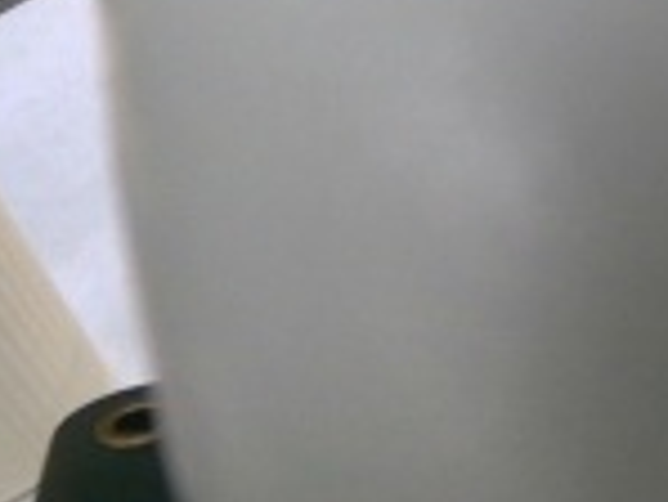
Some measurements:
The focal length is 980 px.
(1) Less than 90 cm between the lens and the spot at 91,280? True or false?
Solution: True.
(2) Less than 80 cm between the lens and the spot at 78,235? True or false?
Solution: True.
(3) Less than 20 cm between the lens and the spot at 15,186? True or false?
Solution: False.
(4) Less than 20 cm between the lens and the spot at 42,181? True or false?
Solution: False.
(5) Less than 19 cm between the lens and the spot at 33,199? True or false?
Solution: False.
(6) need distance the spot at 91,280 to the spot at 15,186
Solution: Roughly 6.9 cm in a straight line.
